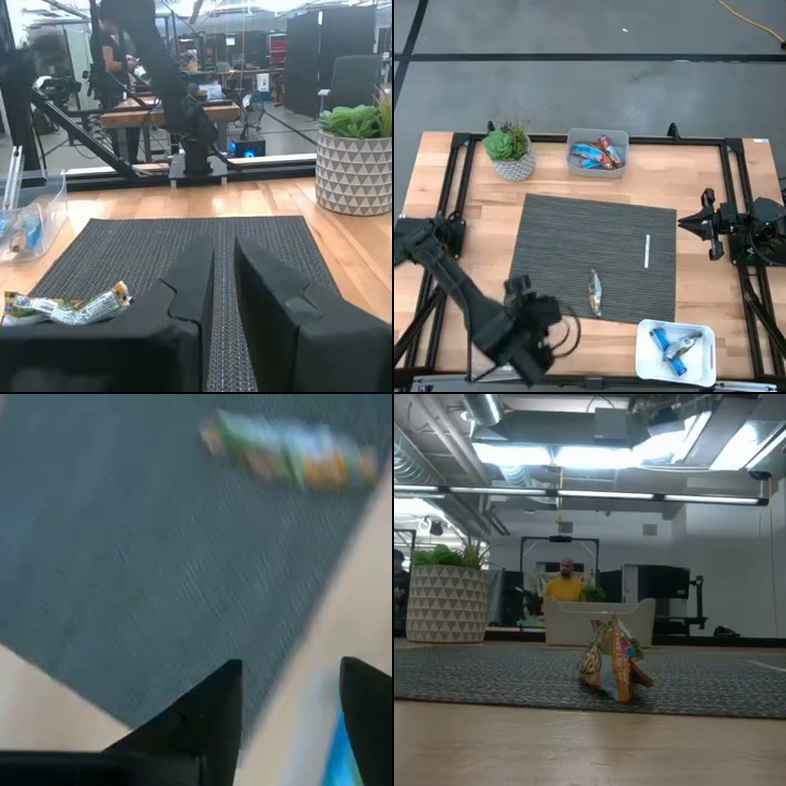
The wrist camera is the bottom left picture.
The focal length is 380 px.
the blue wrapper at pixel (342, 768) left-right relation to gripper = right
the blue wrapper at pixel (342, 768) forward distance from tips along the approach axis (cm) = 12.3
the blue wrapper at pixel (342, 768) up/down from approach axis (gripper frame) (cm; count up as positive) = -14.9
